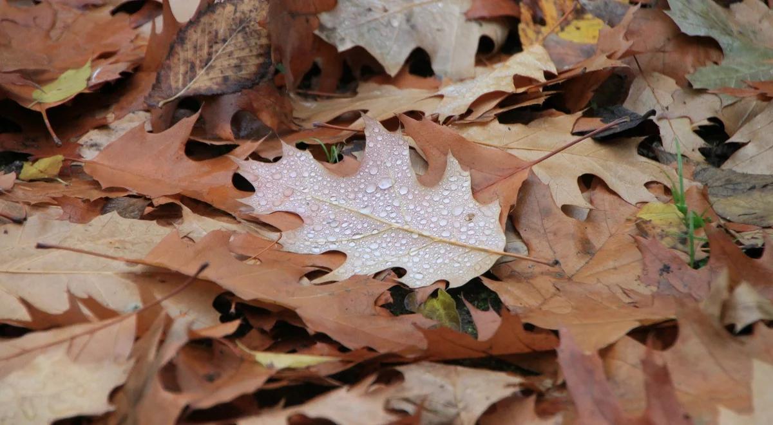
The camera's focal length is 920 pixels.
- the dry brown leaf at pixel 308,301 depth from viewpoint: 388 millimetres.
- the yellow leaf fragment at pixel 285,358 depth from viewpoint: 366 millimetres.
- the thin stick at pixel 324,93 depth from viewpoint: 568 millimetres.
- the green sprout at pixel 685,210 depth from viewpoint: 428 millimetres.
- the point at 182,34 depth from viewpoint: 501 millimetres.
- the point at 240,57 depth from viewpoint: 507 millimetres.
